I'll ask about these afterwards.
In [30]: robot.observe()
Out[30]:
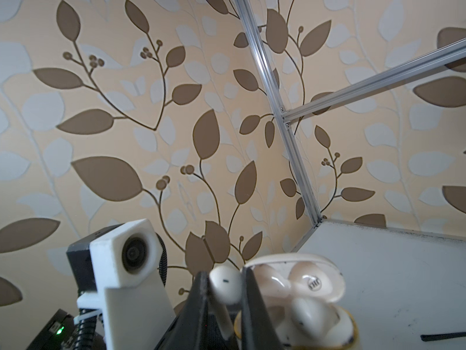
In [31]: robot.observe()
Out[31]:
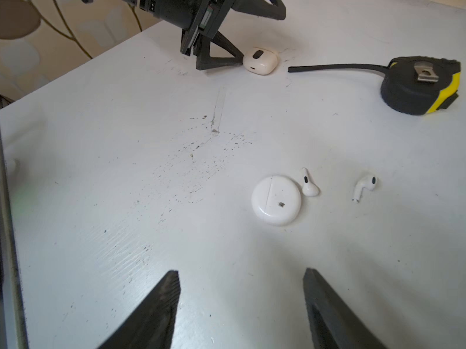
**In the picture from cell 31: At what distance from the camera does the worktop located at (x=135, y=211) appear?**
23.4 cm

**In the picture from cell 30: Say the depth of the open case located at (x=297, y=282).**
10.5 cm

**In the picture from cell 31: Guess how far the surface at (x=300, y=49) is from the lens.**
32.1 cm

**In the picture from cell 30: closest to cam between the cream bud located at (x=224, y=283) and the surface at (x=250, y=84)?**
The cream bud located at (x=224, y=283)

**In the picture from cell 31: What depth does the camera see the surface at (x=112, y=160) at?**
27.7 cm

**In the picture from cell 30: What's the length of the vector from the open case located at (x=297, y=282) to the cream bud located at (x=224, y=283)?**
4.4 cm

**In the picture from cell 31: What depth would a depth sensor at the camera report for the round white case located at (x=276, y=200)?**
18.9 cm

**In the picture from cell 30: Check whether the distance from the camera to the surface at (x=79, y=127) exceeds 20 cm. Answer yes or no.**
Yes

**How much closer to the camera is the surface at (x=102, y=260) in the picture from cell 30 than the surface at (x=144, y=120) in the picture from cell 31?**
19.6 cm

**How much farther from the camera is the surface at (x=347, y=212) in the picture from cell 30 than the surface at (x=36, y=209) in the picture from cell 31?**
49.6 cm

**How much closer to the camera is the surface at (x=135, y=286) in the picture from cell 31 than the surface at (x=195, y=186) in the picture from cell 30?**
38.5 cm

